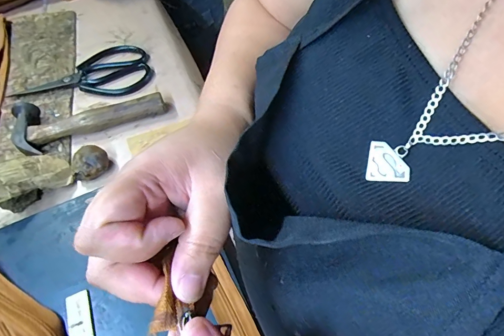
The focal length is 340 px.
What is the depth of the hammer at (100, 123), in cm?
47.2
